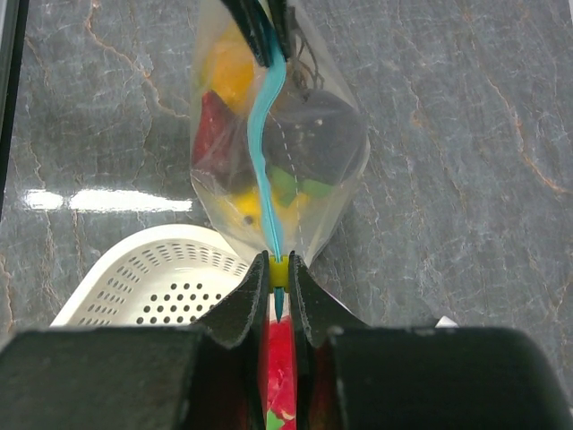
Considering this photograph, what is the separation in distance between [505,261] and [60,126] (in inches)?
20.35

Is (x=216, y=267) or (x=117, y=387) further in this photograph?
(x=216, y=267)

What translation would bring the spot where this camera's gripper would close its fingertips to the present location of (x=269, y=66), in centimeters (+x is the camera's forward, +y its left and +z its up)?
(1.5, 0.5, 9.1)

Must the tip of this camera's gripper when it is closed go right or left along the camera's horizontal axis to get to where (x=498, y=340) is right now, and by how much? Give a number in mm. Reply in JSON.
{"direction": "right", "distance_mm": 22}

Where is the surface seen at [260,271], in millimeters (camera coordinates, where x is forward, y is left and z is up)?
(120, 9, -19)

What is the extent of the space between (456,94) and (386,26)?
12.5cm

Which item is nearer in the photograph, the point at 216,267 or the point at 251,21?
the point at 251,21

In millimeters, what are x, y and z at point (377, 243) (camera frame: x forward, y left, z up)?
(391, -103, -31)

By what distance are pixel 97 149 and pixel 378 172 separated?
11.95 inches

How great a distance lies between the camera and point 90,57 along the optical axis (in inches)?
14.42

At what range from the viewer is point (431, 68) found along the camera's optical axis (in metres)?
0.445

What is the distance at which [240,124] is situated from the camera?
20.9 cm

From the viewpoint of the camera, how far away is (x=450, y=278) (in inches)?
15.76

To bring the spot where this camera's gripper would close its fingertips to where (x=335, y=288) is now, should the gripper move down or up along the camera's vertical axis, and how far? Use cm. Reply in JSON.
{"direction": "down", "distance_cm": 5.6}

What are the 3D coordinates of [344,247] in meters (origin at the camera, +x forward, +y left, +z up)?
(0.383, -0.065, -0.035)

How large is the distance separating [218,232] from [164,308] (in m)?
0.115

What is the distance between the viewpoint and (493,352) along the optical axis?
32 mm

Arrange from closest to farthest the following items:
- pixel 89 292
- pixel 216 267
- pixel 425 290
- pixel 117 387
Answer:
pixel 117 387, pixel 89 292, pixel 216 267, pixel 425 290

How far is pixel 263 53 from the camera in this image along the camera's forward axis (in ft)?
0.520

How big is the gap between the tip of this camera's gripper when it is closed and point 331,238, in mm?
238

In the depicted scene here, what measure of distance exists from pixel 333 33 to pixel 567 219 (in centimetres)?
38.0

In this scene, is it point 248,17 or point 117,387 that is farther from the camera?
point 248,17

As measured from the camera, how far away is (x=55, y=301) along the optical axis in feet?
1.054

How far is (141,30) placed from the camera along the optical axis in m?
0.382

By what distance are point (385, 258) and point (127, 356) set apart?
1.248ft

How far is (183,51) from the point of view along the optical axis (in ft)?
1.269

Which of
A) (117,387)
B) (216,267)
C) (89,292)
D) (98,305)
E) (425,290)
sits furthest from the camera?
(425,290)
